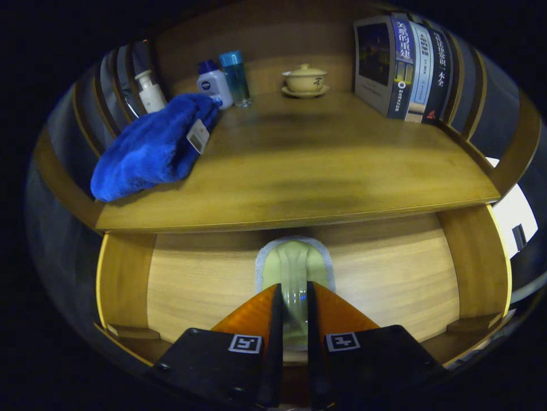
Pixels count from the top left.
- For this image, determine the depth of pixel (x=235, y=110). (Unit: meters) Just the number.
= 0.319
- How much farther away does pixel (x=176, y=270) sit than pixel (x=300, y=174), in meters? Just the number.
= 0.091
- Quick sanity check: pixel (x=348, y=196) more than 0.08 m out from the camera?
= Yes.
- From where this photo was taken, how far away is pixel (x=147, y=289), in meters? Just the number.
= 0.241
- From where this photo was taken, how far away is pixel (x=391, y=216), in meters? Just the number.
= 0.128
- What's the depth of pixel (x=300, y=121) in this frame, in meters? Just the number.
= 0.238
